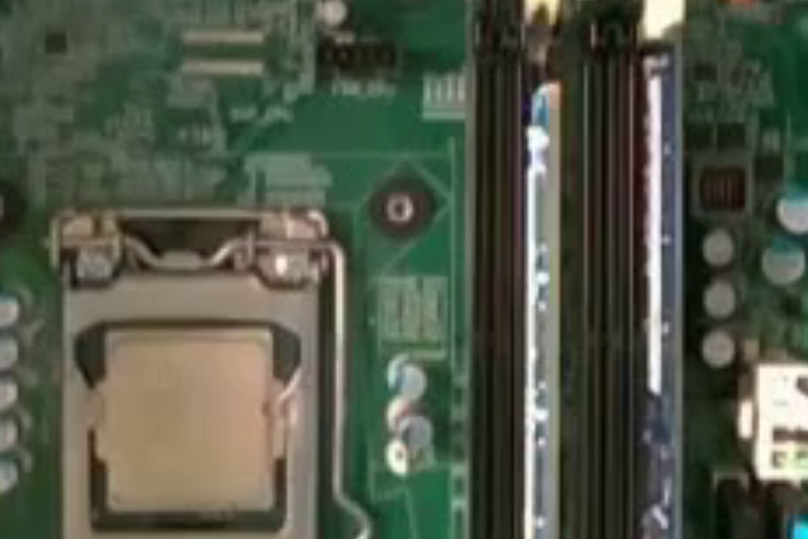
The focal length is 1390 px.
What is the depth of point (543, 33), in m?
0.249
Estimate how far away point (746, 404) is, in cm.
23.8
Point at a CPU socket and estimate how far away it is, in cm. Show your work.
Pixel: (197, 313)
Edge pixels: (64, 406), (341, 406)
Span in the image = 341 - 64 = 277 px
Real span ~ 5.0 cm
Distance = focal length * real span / span in the image = 1390 * 5.0 / 277 = 25.1 cm
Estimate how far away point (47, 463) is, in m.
0.252
